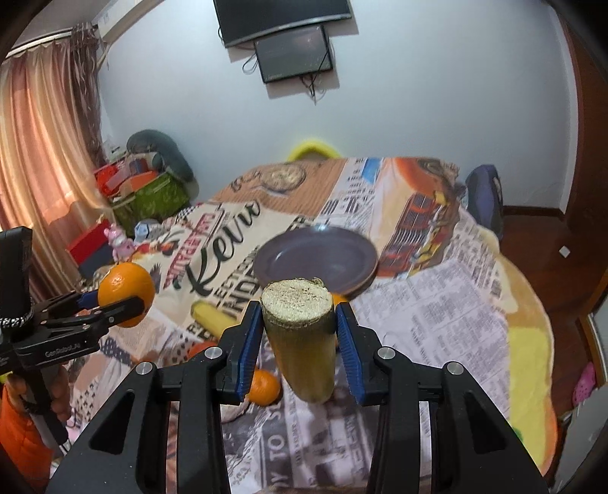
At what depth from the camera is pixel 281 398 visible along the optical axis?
0.207 m

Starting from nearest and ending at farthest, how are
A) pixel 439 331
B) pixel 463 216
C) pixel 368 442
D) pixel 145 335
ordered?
pixel 368 442
pixel 439 331
pixel 145 335
pixel 463 216

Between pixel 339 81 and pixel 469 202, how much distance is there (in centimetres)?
99.5

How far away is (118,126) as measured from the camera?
136.0 centimetres

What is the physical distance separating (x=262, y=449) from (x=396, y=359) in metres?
0.185

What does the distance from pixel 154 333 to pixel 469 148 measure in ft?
5.413

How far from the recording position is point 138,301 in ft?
0.563

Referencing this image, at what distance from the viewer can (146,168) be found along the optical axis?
1318 millimetres

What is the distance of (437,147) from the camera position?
3.628 feet

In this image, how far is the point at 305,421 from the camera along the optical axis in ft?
0.602

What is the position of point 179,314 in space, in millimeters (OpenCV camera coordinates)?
(-191, 101, 338)

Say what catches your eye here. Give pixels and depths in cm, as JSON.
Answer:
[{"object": "newsprint-patterned tablecloth", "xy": [436, 304], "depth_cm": 25.9}]

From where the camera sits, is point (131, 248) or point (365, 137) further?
point (365, 137)

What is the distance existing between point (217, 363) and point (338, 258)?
0.315 m

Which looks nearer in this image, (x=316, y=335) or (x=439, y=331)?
(x=316, y=335)

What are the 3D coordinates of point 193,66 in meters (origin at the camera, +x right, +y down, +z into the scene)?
(-0.669, -1.197, 1.050)

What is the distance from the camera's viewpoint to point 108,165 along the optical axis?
130.9cm

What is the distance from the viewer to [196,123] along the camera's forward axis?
130.9cm
